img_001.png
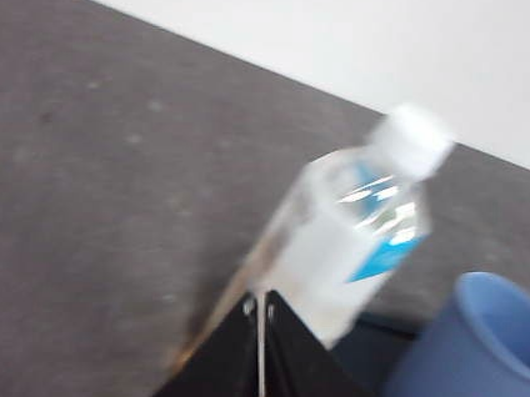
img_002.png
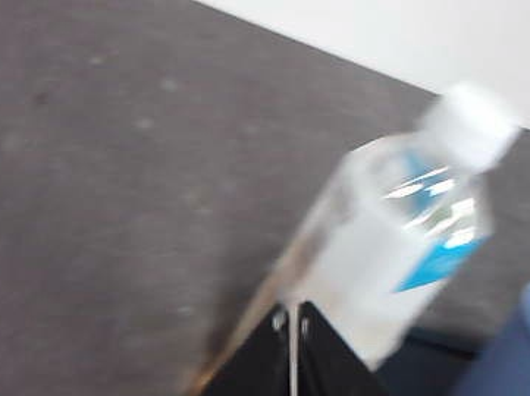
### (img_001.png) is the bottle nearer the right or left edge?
right

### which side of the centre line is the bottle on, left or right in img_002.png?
right

